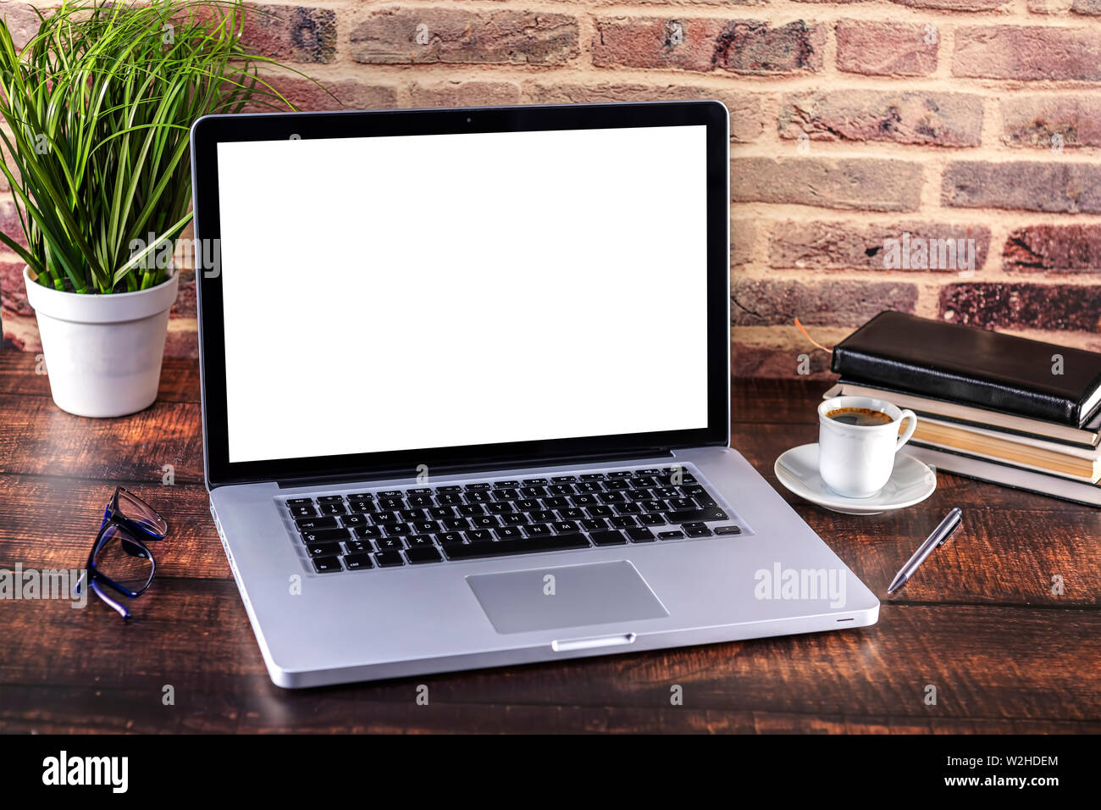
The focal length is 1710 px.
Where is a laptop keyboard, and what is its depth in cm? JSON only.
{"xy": [506, 517], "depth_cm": 111.3}
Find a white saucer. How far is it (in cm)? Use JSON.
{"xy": [887, 499], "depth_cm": 117.7}
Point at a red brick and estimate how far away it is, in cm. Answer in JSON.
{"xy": [659, 92], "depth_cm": 135.9}
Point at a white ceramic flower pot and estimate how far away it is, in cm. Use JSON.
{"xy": [102, 346], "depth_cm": 126.4}
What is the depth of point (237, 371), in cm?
113.4
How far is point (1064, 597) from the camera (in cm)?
108.4
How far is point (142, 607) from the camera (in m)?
1.035
